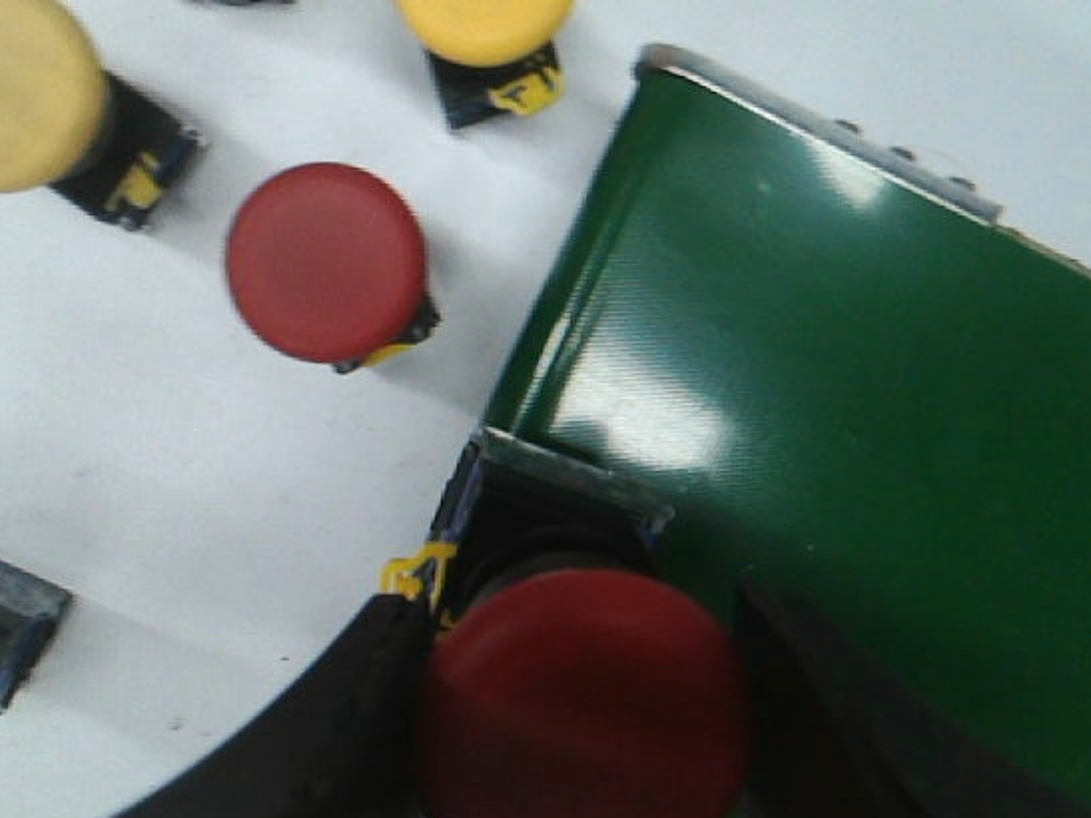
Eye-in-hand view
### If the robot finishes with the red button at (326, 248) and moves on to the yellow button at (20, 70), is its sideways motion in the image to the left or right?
left

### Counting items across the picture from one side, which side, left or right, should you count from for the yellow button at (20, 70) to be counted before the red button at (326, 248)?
left

